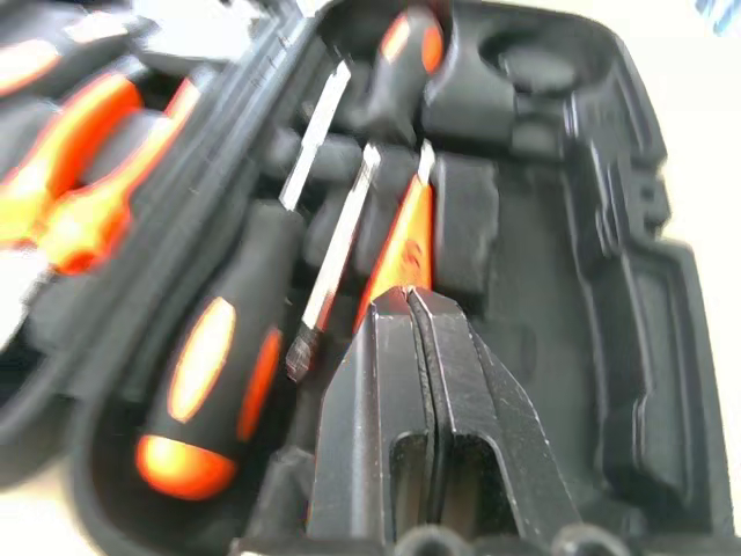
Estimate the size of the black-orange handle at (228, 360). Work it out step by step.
Actual span ≈ 8.3 cm
Edges: (169, 493), (295, 214)
Span in pixels = √((295 − 169)² + (493 − 214)²) = 306 px
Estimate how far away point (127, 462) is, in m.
0.103
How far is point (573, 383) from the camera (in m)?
0.130
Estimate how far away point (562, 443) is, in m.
0.120
